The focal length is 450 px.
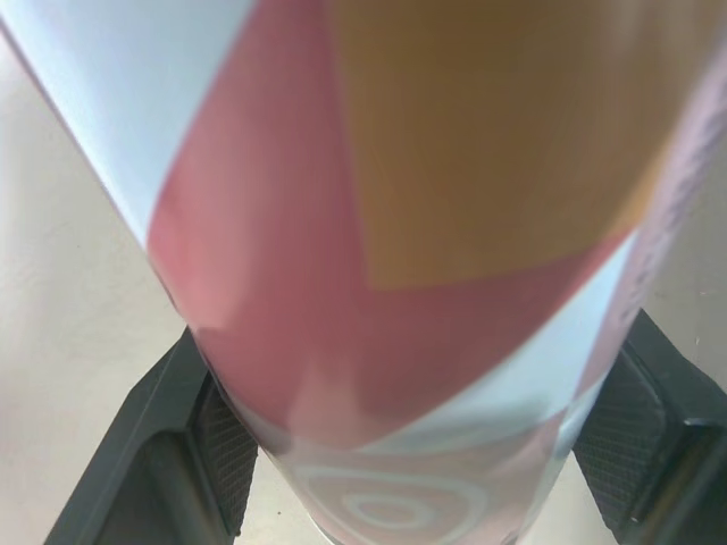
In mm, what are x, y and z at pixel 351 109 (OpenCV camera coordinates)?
(-1, -14, 38)

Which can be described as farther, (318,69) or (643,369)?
(643,369)

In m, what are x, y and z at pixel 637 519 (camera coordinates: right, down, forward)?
(0.038, 0.035, 0.062)

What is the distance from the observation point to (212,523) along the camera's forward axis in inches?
2.56

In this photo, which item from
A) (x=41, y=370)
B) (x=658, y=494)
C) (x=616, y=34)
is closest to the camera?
(x=616, y=34)

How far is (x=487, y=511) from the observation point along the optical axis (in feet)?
0.216

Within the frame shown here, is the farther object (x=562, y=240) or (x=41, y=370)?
(x=41, y=370)

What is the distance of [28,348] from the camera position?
135 mm

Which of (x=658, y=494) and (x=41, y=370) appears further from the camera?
(x=41, y=370)

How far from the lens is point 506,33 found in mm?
36

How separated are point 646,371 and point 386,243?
4.3 cm

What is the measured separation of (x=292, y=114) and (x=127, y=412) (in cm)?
4.8

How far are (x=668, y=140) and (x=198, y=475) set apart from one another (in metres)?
0.070

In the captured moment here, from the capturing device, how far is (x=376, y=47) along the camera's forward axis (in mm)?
36

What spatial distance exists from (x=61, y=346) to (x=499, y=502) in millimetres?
131

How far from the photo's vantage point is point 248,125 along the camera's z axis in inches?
1.60

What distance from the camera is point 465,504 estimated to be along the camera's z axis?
0.063 meters

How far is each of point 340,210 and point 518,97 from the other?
19mm

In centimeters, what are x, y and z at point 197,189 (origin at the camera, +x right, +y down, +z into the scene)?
(-1.8, -0.9, 4.7)

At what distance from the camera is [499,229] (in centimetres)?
4.4

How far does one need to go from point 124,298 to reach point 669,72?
0.138m

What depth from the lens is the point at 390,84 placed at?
0.122 ft

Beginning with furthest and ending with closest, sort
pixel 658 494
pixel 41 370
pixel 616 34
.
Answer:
pixel 41 370 → pixel 658 494 → pixel 616 34
